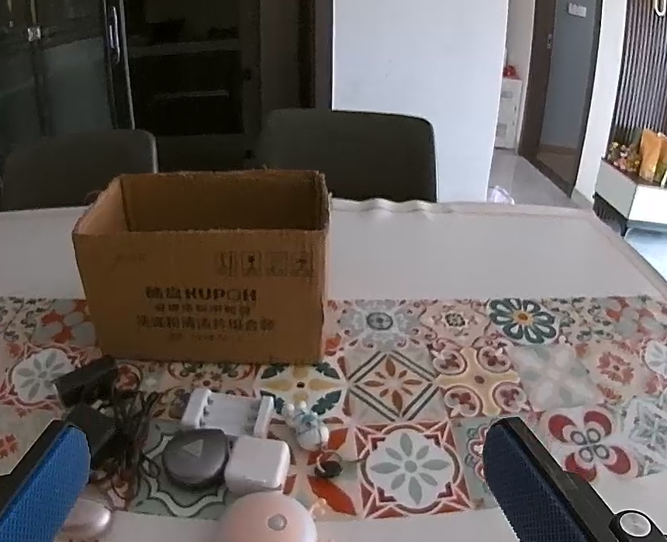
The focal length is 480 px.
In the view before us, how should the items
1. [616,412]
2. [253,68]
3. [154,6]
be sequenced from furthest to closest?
[154,6], [253,68], [616,412]

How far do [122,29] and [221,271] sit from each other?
149.1cm

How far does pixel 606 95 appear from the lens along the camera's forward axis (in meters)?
2.429

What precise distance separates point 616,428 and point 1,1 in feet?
7.042

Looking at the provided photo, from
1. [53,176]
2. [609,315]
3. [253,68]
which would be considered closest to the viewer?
[609,315]

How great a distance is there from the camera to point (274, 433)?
1.324 feet

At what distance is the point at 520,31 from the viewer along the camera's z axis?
332.0 cm

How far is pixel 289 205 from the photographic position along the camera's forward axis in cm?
51.3

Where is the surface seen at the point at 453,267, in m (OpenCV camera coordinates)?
(0.169, -0.005, 0.661)

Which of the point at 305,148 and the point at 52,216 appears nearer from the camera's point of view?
the point at 52,216

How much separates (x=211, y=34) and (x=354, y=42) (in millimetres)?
1559

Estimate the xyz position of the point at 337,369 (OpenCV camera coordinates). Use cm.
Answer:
(0.5, 10.0, 47.8)

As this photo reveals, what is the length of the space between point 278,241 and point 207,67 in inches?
108.96

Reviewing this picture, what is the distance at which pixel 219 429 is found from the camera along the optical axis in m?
0.375

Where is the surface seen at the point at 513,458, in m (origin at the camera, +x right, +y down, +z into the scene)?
(0.041, 0.041, 0.095)

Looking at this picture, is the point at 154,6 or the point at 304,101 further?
the point at 154,6

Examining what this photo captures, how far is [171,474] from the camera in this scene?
33.4cm

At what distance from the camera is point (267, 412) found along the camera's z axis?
40.3 centimetres

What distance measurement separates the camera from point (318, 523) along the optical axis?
0.328 metres

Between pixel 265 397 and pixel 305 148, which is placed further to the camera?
pixel 305 148

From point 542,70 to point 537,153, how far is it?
69.1cm

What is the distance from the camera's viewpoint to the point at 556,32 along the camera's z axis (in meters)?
3.199

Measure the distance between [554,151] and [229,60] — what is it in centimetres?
267.4
